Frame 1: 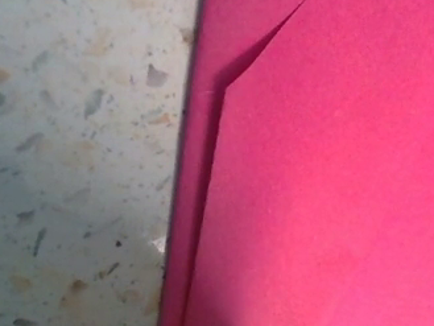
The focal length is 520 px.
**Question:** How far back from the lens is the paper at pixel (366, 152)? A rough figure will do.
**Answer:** 9 cm

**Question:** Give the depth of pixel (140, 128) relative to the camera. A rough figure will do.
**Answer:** 7 cm

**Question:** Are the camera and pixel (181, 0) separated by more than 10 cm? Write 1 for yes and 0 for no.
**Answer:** 0

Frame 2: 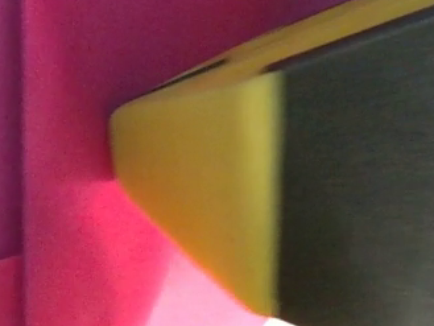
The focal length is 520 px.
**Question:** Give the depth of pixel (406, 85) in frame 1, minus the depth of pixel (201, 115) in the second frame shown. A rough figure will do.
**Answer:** 3 cm

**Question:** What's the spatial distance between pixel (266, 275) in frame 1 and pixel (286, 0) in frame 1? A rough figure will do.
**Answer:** 4 cm

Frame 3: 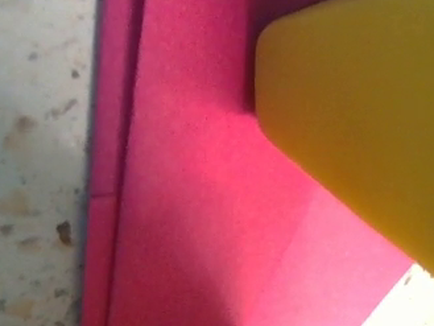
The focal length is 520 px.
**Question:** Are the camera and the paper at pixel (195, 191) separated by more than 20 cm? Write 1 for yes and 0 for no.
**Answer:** 0

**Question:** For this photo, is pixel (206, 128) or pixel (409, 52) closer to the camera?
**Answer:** pixel (409, 52)

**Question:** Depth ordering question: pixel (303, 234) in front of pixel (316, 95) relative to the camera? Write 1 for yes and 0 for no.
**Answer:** 0

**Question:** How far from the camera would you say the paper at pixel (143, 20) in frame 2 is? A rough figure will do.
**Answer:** 9 cm

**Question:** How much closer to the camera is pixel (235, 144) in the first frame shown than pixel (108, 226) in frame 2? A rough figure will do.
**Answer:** 2 cm

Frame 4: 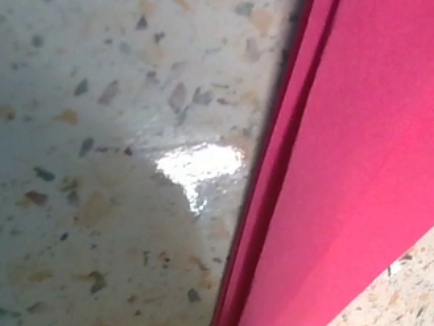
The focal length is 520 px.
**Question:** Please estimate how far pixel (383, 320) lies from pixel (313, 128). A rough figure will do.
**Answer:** 6 cm

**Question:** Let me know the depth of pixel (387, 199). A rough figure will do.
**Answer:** 10 cm

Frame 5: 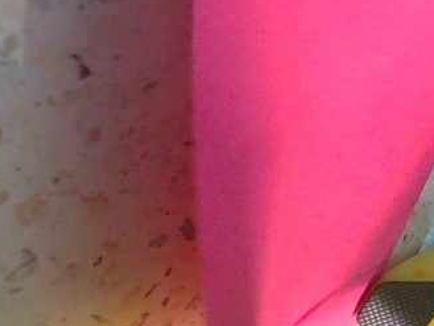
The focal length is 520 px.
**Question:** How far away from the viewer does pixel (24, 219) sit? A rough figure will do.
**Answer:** 7 cm

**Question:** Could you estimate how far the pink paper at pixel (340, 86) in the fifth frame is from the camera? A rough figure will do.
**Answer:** 9 cm

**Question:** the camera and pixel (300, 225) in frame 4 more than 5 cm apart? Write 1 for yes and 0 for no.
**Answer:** 1

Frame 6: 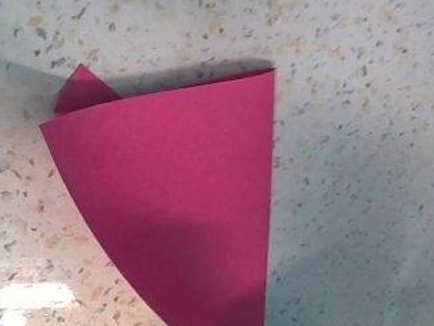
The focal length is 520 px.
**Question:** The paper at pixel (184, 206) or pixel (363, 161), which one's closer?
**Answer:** the paper at pixel (184, 206)

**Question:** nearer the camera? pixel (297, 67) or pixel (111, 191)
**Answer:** pixel (111, 191)

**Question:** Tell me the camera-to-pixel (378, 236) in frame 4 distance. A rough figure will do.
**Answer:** 10 cm

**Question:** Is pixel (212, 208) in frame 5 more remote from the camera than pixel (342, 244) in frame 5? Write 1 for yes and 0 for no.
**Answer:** 0

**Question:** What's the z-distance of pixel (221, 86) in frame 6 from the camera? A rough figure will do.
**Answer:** 17 cm

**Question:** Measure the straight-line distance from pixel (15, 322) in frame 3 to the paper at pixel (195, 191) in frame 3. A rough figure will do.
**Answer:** 3 cm

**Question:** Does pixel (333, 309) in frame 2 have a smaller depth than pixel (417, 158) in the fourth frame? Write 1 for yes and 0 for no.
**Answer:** 1

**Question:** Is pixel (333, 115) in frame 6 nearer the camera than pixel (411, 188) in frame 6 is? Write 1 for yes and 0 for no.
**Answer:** 1

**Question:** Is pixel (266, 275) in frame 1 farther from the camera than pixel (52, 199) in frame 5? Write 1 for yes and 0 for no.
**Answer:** 1

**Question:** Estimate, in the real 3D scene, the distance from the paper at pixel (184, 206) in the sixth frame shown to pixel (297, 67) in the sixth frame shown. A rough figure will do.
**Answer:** 7 cm

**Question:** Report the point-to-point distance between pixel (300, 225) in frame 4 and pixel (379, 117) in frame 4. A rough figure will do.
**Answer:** 2 cm

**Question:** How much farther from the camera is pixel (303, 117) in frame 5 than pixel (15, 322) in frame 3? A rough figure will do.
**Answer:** 2 cm

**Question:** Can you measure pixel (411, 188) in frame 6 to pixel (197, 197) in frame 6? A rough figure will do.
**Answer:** 15 cm

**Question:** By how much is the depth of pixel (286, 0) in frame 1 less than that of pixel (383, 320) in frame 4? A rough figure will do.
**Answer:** 4 cm

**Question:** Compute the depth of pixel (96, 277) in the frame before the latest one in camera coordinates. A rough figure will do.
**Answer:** 8 cm

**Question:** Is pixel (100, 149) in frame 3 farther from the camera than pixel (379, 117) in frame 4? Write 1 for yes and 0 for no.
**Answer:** 0

